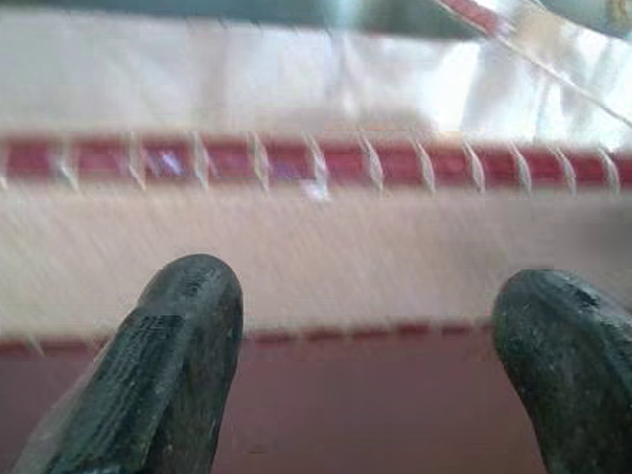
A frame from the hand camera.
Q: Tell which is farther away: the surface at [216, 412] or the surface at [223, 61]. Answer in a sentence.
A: Out of the surface at [216, 412] and the surface at [223, 61], the one further from the camera is the surface at [223, 61].
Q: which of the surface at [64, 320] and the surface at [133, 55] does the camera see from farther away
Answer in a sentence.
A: Of the surface at [64, 320] and the surface at [133, 55], the camera is farther from the surface at [133, 55].
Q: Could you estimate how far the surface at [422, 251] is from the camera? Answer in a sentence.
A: The range from the camera to the surface at [422, 251] is 21.9cm.
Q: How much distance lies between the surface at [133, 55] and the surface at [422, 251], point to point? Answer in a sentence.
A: The Euclidean distance from the surface at [133, 55] to the surface at [422, 251] measures 15.0cm.
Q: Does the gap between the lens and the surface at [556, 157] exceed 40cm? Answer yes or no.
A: No
